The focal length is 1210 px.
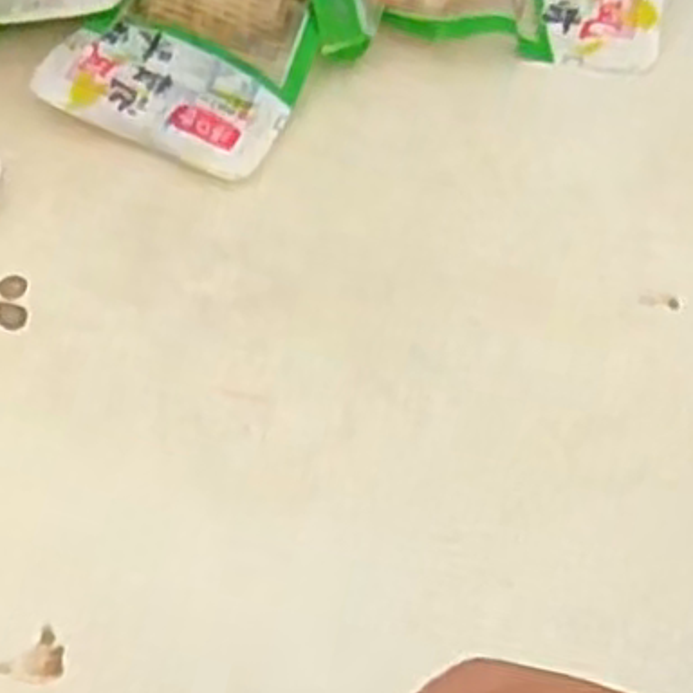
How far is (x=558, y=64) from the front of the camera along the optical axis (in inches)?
16.64

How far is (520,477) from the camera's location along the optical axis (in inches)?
13.33

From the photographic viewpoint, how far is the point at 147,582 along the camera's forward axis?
0.323 meters

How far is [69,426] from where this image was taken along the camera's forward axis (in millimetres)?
345

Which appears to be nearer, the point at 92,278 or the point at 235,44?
the point at 92,278

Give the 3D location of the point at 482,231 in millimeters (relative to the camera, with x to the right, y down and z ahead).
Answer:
(43, -36, 383)

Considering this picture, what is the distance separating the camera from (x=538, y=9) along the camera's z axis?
42.4 centimetres

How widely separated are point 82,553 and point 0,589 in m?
0.023

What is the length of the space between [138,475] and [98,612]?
0.040 meters

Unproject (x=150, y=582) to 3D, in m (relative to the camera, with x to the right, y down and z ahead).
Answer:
(-0.053, 0.064, 0.324)

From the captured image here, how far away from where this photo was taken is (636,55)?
0.422m

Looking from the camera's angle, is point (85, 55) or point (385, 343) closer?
point (385, 343)

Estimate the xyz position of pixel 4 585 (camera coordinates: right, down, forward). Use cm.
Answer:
(-9.2, 6.4, 32.1)

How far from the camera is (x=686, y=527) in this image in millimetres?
338

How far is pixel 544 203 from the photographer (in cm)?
39.0

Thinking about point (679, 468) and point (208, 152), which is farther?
point (208, 152)

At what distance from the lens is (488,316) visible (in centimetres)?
36.6

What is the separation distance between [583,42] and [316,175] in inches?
4.28

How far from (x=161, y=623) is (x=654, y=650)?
0.129 metres

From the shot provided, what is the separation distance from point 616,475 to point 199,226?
5.80 inches
